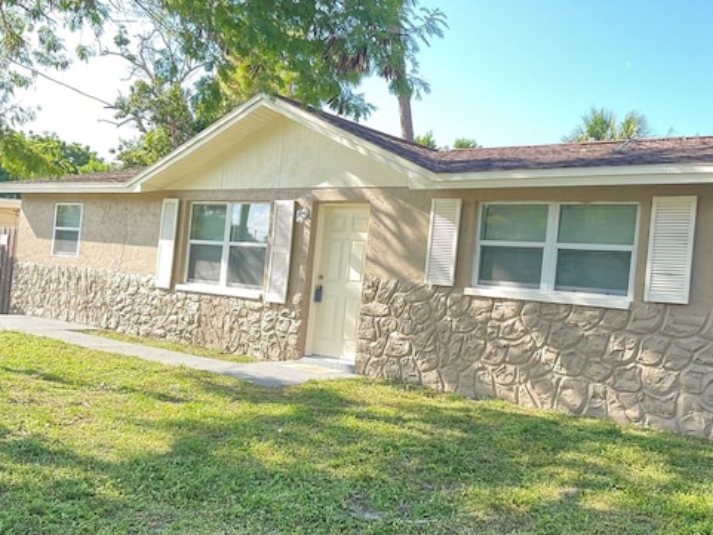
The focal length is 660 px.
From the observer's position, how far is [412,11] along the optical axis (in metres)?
7.47

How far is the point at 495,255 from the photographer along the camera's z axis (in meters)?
8.18

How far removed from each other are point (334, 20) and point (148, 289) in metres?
6.92

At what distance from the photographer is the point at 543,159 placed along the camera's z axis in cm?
827

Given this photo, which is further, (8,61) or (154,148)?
(154,148)

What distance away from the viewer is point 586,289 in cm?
741

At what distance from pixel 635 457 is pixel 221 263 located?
7511 mm

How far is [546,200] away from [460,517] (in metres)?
4.74

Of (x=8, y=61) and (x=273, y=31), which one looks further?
(x=8, y=61)

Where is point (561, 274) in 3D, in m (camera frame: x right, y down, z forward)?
(2.40, 0.09, 7.61)

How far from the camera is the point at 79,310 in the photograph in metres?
13.3

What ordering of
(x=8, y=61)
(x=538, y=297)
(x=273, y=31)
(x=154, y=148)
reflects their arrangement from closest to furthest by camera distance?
(x=273, y=31) → (x=538, y=297) → (x=8, y=61) → (x=154, y=148)

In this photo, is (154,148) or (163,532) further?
(154,148)

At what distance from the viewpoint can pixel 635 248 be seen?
7.06 m

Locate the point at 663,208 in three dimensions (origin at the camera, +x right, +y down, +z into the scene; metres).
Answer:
(3.26, -0.63, 6.86)

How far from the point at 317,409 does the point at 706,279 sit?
13.8ft

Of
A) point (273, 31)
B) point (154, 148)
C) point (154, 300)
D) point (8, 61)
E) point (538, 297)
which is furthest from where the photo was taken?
point (154, 148)

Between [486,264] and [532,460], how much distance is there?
11.2 ft

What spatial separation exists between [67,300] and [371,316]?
748cm

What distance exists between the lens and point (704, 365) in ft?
21.4

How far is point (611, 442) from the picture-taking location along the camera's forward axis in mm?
5938

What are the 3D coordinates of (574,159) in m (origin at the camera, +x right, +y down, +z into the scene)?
(2.60, -1.29, 7.78)

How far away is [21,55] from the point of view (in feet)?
30.1
